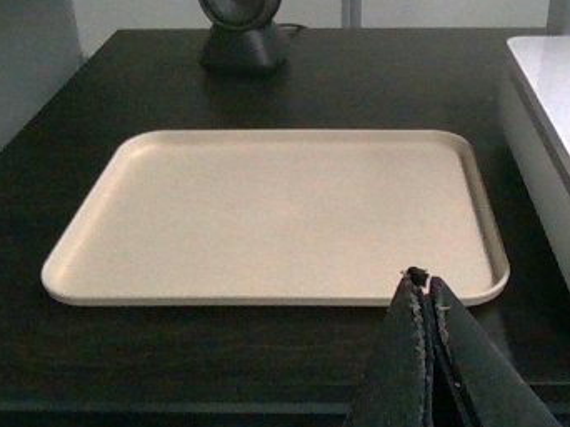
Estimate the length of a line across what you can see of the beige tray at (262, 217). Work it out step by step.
True span ~ 30.0 cm
Opposite edges: (74, 217), (492, 217)
Apparent span = 492 - 74 = 418 px
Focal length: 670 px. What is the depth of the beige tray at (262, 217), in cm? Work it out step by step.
Distance from the camera = focal length * true span / apparent span = 670 * 30.0 / 418 = 48.1 cm
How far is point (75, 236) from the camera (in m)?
0.468
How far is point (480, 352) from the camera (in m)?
0.081
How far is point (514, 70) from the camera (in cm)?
54.7
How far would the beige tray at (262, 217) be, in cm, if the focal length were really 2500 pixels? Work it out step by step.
Distance from the camera = focal length * true span / apparent span = 2500 * 30.0 / 418 = 179.4 cm
